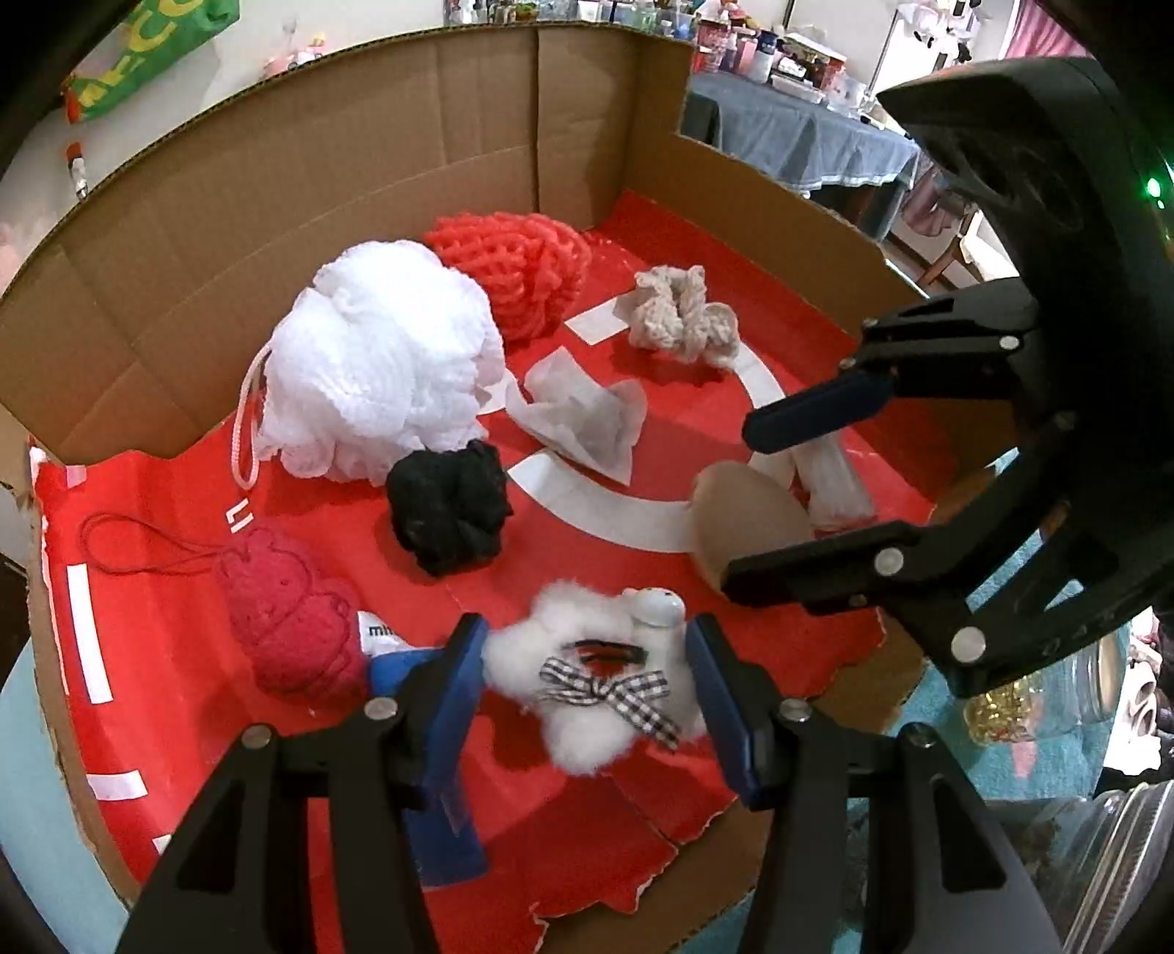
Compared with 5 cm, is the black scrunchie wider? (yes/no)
no
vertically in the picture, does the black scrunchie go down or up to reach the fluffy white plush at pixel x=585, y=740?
down
